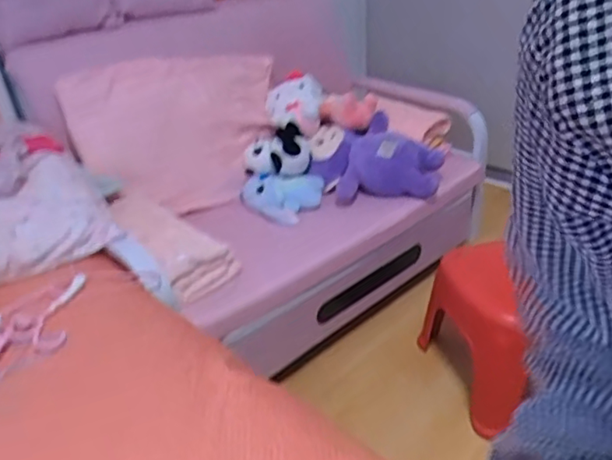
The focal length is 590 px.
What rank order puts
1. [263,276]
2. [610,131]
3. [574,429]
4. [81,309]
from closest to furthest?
[610,131] → [574,429] → [81,309] → [263,276]

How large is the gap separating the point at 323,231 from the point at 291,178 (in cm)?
20.5

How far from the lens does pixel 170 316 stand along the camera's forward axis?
3.776 ft

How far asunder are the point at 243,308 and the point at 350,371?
1.214ft

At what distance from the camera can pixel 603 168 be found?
8.61 inches

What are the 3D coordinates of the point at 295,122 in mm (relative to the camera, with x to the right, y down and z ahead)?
(-32, -321, 1756)

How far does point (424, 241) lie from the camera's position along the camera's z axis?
1.794 meters

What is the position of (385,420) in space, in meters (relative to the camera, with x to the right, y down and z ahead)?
(0.188, 0.450, 1.381)

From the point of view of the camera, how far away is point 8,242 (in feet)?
4.169

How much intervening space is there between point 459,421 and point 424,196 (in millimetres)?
636

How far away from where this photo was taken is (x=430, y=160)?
68.90 inches

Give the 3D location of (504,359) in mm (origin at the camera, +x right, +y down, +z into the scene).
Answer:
(429, 281, 1266)

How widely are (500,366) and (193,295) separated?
70.3 cm

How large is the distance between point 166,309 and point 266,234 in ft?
1.574

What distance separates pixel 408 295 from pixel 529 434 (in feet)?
4.738

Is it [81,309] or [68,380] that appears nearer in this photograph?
[68,380]

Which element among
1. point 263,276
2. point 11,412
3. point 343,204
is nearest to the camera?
point 11,412

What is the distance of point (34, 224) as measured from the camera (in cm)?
131.6

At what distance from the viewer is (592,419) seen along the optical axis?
0.371m

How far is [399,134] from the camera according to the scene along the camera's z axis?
1.758 m

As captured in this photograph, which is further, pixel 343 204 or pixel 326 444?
pixel 343 204

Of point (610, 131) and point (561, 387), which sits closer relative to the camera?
point (610, 131)

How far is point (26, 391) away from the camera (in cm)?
93.1
